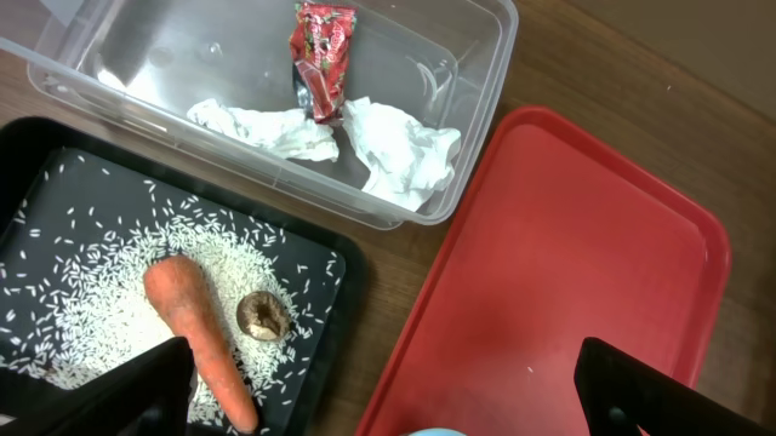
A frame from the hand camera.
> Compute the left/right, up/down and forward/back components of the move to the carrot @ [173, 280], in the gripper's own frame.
left 0.152m, down 0.089m, forward 0.158m
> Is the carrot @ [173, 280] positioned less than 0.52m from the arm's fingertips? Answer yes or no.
yes
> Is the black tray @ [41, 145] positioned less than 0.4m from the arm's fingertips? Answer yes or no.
yes
